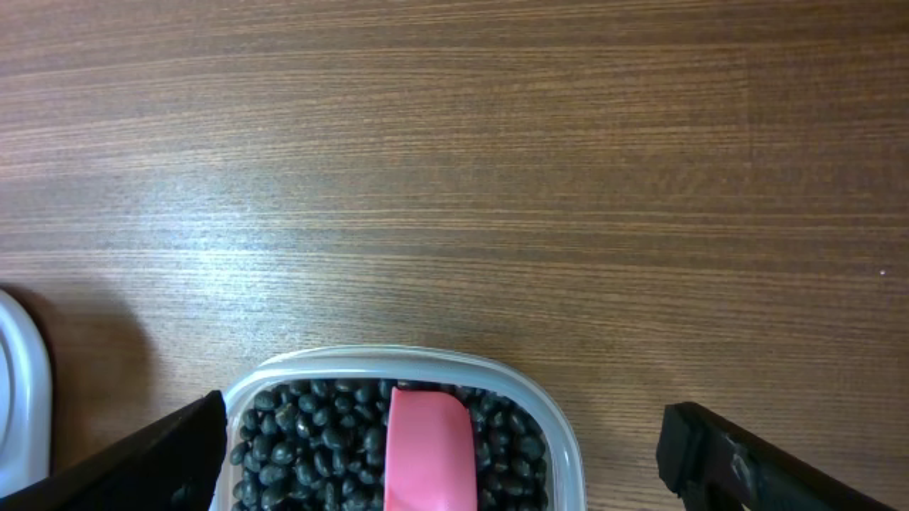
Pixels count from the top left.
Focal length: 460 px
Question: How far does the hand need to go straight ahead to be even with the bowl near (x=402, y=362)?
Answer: Roughly 81 mm.

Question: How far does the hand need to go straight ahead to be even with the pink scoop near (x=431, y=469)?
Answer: Roughly 56 mm.

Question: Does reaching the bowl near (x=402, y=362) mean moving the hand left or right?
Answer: Left.

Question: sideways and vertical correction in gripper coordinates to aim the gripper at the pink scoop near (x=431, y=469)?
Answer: 8 mm to the left, 79 mm down.

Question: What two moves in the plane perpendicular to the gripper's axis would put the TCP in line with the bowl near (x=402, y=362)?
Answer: 20 mm to the left, 48 mm down.

